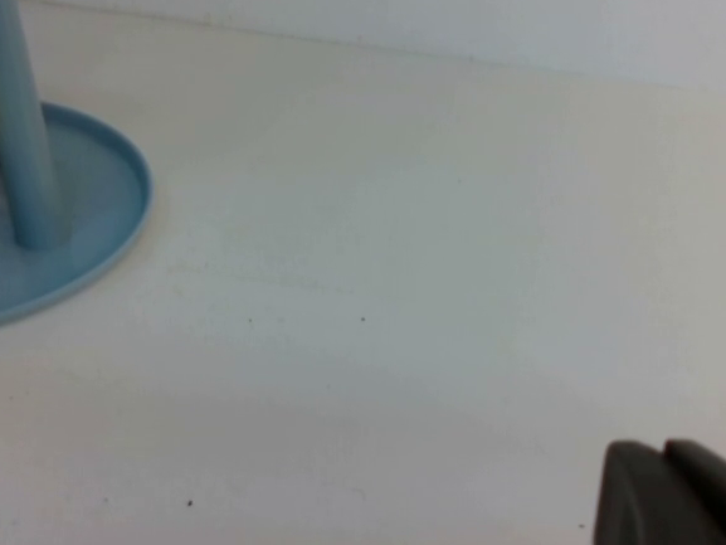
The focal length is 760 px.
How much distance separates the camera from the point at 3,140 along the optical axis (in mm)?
327

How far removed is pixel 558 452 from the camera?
0.306 metres

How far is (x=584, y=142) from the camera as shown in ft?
1.626

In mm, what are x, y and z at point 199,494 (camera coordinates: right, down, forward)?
(-58, 79, 271)

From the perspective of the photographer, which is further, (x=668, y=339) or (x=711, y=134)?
(x=711, y=134)

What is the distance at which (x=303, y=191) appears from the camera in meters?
0.418

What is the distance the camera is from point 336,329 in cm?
34.1

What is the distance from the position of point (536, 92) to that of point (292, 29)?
184 millimetres

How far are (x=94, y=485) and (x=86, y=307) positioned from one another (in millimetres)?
91

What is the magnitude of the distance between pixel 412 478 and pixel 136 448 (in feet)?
0.339

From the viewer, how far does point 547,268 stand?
0.393 meters

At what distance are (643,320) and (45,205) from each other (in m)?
0.287

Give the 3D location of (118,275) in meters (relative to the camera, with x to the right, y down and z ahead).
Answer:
(-0.112, 0.001, 0.350)

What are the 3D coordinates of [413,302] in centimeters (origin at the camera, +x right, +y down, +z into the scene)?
(2.4, 1.4, 36.1)

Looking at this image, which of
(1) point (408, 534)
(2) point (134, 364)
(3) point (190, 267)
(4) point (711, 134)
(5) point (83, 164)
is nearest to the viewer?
(1) point (408, 534)

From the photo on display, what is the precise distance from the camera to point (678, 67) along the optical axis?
56.7cm

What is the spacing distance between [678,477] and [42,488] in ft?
0.755

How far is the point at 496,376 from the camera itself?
0.332 meters

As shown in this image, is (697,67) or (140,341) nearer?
(140,341)

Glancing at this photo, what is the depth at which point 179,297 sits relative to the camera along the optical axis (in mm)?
344

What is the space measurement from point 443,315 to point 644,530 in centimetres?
26.4

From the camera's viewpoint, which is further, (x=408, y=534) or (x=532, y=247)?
(x=532, y=247)

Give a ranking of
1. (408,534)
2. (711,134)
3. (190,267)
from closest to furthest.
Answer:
1. (408,534)
2. (190,267)
3. (711,134)
